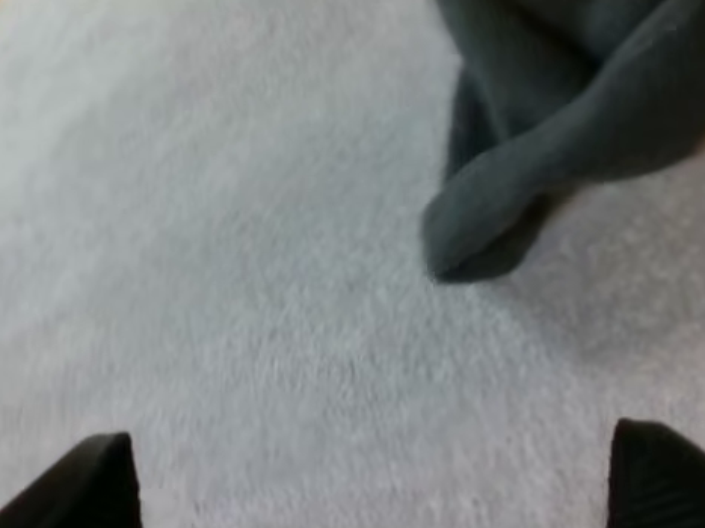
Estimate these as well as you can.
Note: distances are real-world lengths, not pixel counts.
the point at <509, 468> to the point at <701, 313> straight line: 91 mm
distance the point at <27, 281> to the point at <206, 171>: 193 mm
the point at <272, 116> → the point at <421, 524> length: 215 mm
nearest to cam (the point at <701, 313>|the point at <27, 281>): the point at <701, 313>
